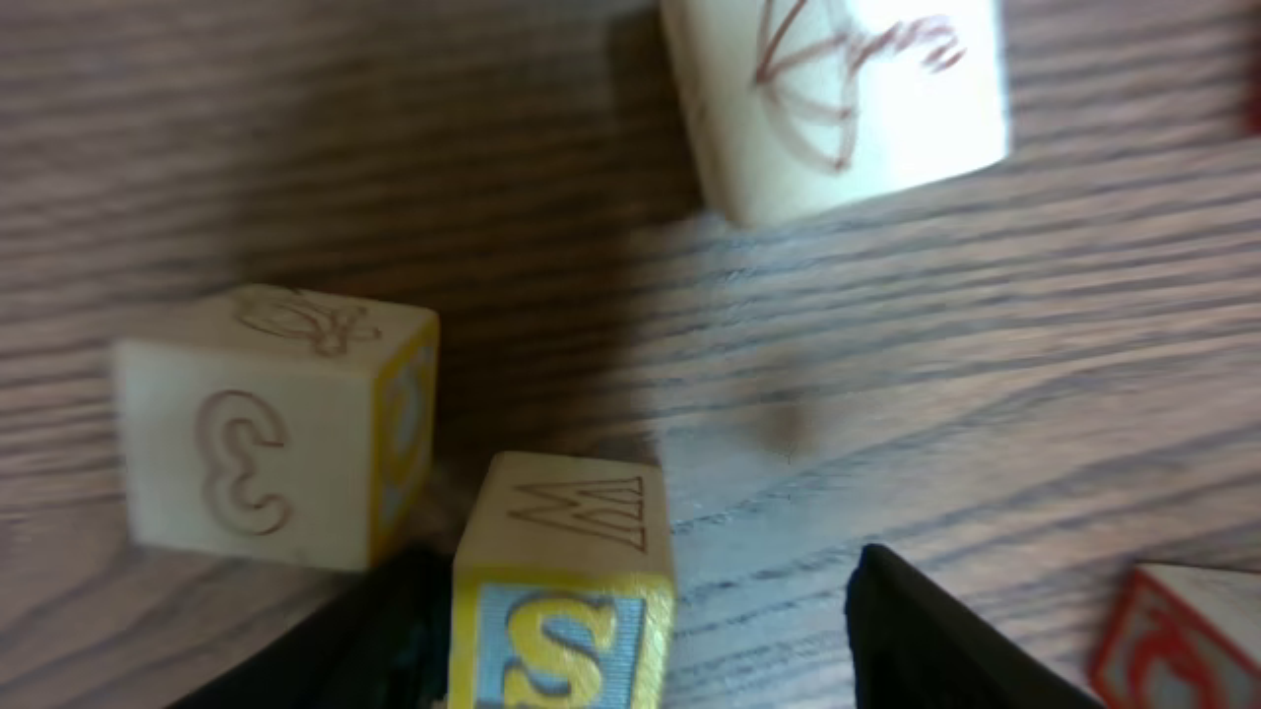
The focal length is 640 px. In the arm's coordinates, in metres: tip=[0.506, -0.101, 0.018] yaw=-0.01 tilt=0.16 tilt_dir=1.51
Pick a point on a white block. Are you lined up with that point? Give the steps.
White block: pixel (842, 91)
Where the gripper would land: (626, 582)
Gap right in the image ≈ 0.021 m
Gap up in the image ≈ 0.067 m
Image right, in the arm's axes = (cos(yaw), sin(yaw)) = (cos(-0.01), sin(-0.01)) = (1.000, -0.010)
Image up, in the arm's axes = (-sin(yaw), cos(yaw)) = (0.010, 1.000)
Move = gap right × image right + gap up × image up = 0.021 × (1.000, -0.010) + 0.067 × (0.010, 1.000) = (0.022, 0.067) m
New position = tip + move = (0.506, -0.101) + (0.022, 0.067) = (0.528, -0.034) m
Distance to move = √(0.022² + 0.067²) = 0.071 m
Lined up (within 0.02 m)? 0.071 ≥ 0.02, so no
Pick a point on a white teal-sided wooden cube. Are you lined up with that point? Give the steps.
White teal-sided wooden cube: pixel (278, 377)
Where the gripper would land: (626, 582)
Gap right in the image ≈ -0.042 m
Gap up in the image ≈ 0.036 m
Image right, in the arm's axes = (cos(yaw), sin(yaw)) = (cos(-0.01), sin(-0.01)) = (1.000, -0.010)
Image up, in the arm's axes = (-sin(yaw), cos(yaw)) = (0.010, 1.000)
Move = gap right × image right + gap up × image up = -0.042 × (1.000, -0.010) + 0.036 × (0.010, 1.000) = (-0.042, 0.036) m
New position = tip + move = (0.506, -0.101) + (-0.042, 0.036) = (0.464, -0.065) m
Distance to move = √((-0.042)² + 0.036²) = 0.055 m
Lined up (within 0.02 m)? 0.055 ≥ 0.02, so no
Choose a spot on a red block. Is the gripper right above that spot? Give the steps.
Red block: pixel (1175, 662)
Where the gripper would land: (626, 582)
Gap right in the image ≈ 0.094 m
Gap up in the image ≈ -0.021 m
Image right, in the arm's axes = (cos(yaw), sin(yaw)) = (cos(-0.01), sin(-0.01)) = (1.000, -0.010)
Image up, in the arm's axes = (-sin(yaw), cos(yaw)) = (0.010, 1.000)
Move = gap right × image right + gap up × image up = 0.094 × (1.000, -0.010) + (-0.021) × (0.010, 1.000) = (0.094, -0.022) m
New position = tip + move = (0.506, -0.101) + (0.094, -0.022) = (0.600, -0.123) m
Distance to move = √(0.094² + (-0.022)²) = 0.097 m
Lined up (within 0.02 m)? 0.097 ≥ 0.02, so no
